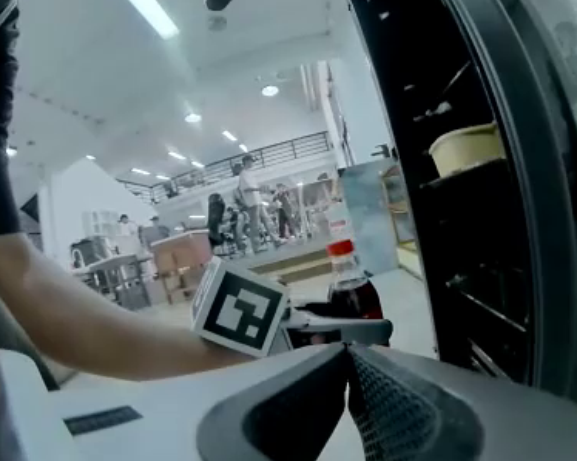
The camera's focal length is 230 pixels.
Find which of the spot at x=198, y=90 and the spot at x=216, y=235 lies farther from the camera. The spot at x=216, y=235 is the farther one.
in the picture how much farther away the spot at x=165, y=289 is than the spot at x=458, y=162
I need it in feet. Something like 8.6ft.
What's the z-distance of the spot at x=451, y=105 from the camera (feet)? It's about 1.1ft away.
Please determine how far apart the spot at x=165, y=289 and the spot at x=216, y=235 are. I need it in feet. I get 4.3ft.
